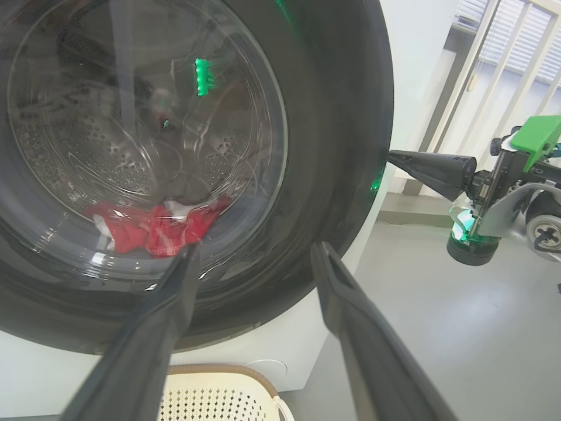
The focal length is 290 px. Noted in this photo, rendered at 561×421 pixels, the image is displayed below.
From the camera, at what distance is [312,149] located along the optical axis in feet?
0.910

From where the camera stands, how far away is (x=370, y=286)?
94.4cm

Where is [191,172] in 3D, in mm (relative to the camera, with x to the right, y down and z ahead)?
(-113, -49, 355)

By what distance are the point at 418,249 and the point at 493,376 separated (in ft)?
2.016

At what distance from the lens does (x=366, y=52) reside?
0.769 feet

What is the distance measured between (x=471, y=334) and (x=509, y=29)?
126.2cm

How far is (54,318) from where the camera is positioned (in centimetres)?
28.1

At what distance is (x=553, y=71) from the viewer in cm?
137.6

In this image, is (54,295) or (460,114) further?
(460,114)

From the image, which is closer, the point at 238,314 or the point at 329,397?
the point at 238,314

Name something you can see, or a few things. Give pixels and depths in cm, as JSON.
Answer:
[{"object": "white railing", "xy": [513, 71], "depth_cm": 134.7}]

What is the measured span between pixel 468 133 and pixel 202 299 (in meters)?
1.608

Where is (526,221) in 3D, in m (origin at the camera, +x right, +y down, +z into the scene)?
(0.202, 0.009, 0.241)

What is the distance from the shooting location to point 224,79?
0.913ft

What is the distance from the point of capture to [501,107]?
1.431 metres

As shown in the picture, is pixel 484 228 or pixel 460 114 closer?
pixel 484 228

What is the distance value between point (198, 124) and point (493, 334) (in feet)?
3.309

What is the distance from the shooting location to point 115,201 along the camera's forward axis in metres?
0.354
